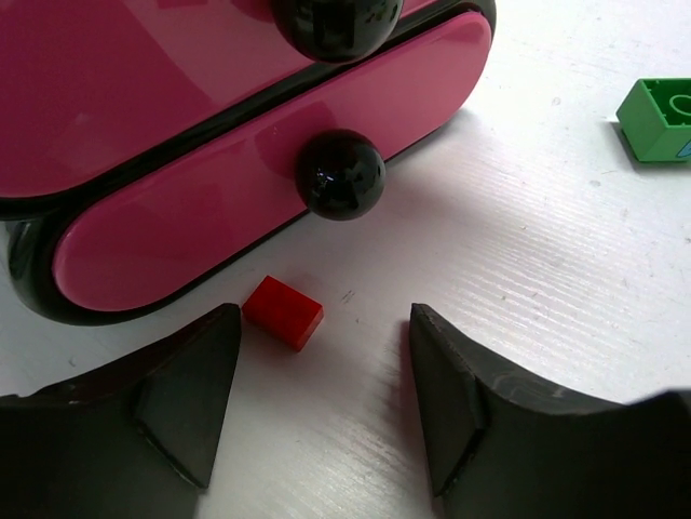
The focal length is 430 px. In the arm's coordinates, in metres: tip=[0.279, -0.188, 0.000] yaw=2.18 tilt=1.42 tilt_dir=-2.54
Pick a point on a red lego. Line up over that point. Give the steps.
Red lego: at (282, 310)
Going straight down, the gripper lands at: (322, 311)
Error right in the picture ~ -0.013 m
Error up in the picture ~ -0.002 m
Picture right, in the arm's axes = (cos(yaw), sin(yaw)) = (cos(2.18), sin(2.18)) = (-0.572, 0.820)
Picture up, in the arm's axes = (-sin(yaw), cos(yaw)) = (-0.820, -0.572)
Move = error right * picture right + error up * picture up = -0.013 * (-0.572, 0.820) + (-0.002) * (-0.820, -0.572) = (0.009, -0.010) m
Goal = tip + move = (0.279, -0.188) + (0.009, -0.010) = (0.288, -0.198) m
Distance to move = sqrt(0.009**2 + (-0.010)**2) = 0.013 m
Lined up before moving (within 0.02 m)? 0.013 < 0.02, so yes
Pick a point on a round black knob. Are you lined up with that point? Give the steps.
Round black knob: at (341, 170)
Going straight down, the gripper lands at: (322, 311)
Error right in the picture ~ 0.005 m
Error up in the picture ~ 0.030 m
Picture right, in the arm's axes = (cos(yaw), sin(yaw)) = (cos(2.18), sin(2.18)) = (-0.572, 0.820)
Picture up, in the arm's axes = (-sin(yaw), cos(yaw)) = (-0.820, -0.572)
Move = error right * picture right + error up * picture up = 0.005 * (-0.572, 0.820) + 0.030 * (-0.820, -0.572) = (-0.027, -0.013) m
Goal = tip + move = (0.279, -0.188) + (-0.027, -0.013) = (0.252, -0.201) m
Distance to move = sqrt((-0.027)**2 + (-0.013)**2) = 0.030 m
Lined up (within 0.02 m)? 0.030 >= 0.02, so no
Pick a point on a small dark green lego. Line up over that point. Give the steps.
Small dark green lego: at (653, 116)
Going straight down, the gripper lands at: (322, 311)
Error right in the picture ~ 0.137 m
Error up in the picture ~ 0.081 m
Picture right, in the arm's axes = (cos(yaw), sin(yaw)) = (cos(2.18), sin(2.18)) = (-0.572, 0.820)
Picture up, in the arm's axes = (-sin(yaw), cos(yaw)) = (-0.820, -0.572)
Move = error right * picture right + error up * picture up = 0.137 * (-0.572, 0.820) + 0.081 * (-0.820, -0.572) = (-0.145, 0.066) m
Goal = tip + move = (0.279, -0.188) + (-0.145, 0.066) = (0.134, -0.122) m
Distance to move = sqrt((-0.145)**2 + 0.066**2) = 0.159 m
Lined up before moving (within 0.02 m)? 0.159 >= 0.02, so no
